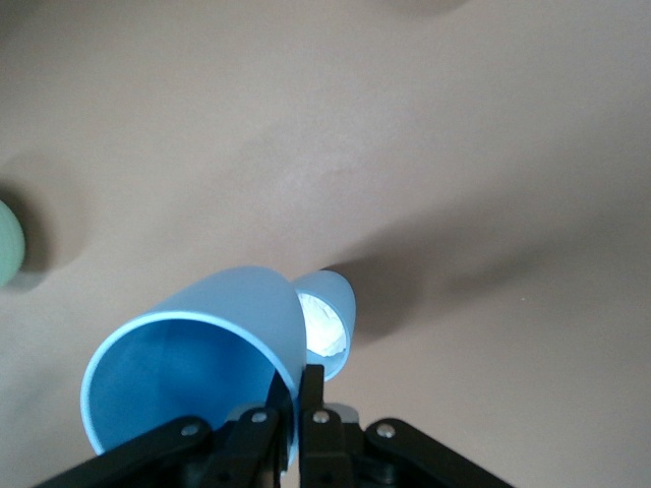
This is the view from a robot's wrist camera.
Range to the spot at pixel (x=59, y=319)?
47.8 cm.
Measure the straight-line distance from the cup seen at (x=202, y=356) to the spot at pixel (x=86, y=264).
32.7 cm.
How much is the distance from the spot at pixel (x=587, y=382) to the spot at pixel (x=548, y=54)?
29.4 cm.
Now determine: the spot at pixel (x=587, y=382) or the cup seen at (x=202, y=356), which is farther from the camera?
The spot at pixel (x=587, y=382).
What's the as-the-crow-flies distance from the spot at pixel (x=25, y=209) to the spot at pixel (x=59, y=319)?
13.7 cm.
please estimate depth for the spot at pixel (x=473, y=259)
36.3 cm.
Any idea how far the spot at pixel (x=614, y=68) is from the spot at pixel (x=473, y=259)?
18.8 cm.
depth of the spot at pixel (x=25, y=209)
45.6 cm.
